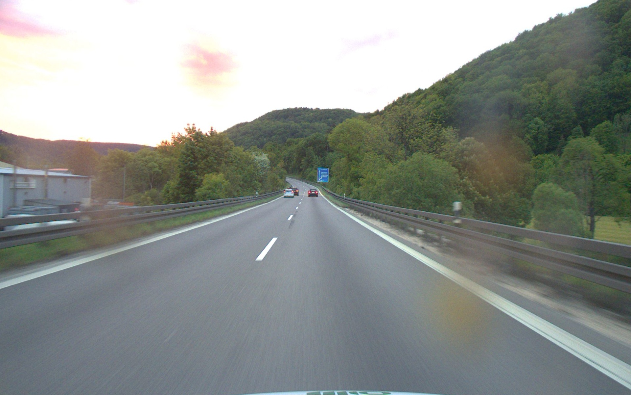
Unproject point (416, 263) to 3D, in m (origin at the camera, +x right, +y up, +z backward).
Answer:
(2.17, -1.50, -11.98)

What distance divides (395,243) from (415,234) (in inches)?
166

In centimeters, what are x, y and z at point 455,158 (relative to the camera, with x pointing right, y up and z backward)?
(1731, 434, -6801)

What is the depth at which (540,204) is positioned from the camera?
189 feet

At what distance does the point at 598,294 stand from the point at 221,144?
69007 mm

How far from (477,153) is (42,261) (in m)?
60.7

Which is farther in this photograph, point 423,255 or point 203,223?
point 203,223

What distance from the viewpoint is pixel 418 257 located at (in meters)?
13.1

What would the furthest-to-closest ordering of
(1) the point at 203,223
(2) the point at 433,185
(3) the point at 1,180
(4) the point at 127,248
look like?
(2) the point at 433,185 → (3) the point at 1,180 → (1) the point at 203,223 → (4) the point at 127,248

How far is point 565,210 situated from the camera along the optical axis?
179 feet

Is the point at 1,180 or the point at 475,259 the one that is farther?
the point at 1,180

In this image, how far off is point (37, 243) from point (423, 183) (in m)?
54.0

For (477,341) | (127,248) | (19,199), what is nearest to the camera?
(477,341)

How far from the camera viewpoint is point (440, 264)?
12.0 metres

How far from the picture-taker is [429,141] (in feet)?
239

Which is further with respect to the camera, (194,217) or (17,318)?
(194,217)

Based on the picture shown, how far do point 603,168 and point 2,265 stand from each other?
69479 millimetres

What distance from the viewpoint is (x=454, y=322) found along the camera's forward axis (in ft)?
21.5

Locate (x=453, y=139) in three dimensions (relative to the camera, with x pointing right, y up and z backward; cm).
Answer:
(1844, 729, -7358)

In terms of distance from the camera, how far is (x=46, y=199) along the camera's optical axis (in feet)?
166

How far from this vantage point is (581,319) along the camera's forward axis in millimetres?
6931

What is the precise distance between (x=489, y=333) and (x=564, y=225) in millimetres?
55439

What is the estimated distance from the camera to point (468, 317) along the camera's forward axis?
22.5 ft
